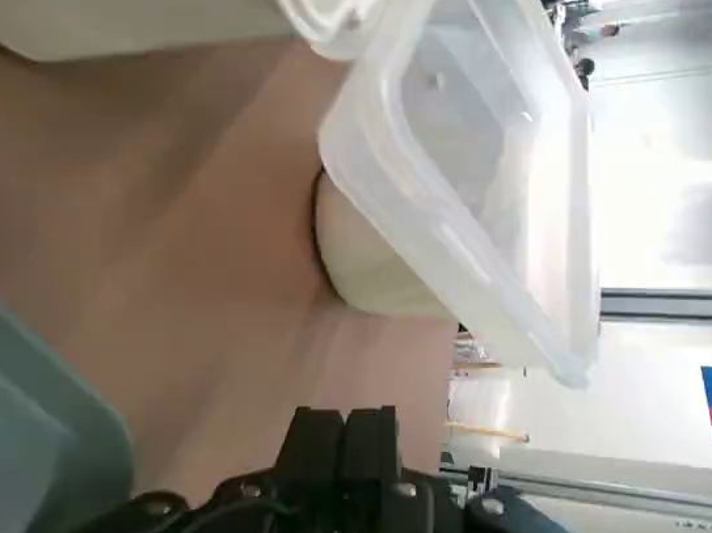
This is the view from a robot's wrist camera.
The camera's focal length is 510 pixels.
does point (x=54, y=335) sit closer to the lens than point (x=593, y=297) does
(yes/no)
Yes
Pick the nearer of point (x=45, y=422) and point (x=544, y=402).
point (x=45, y=422)
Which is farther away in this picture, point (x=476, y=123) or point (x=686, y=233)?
Point (x=686, y=233).
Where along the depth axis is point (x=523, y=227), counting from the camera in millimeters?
Approximately 272 millimeters.
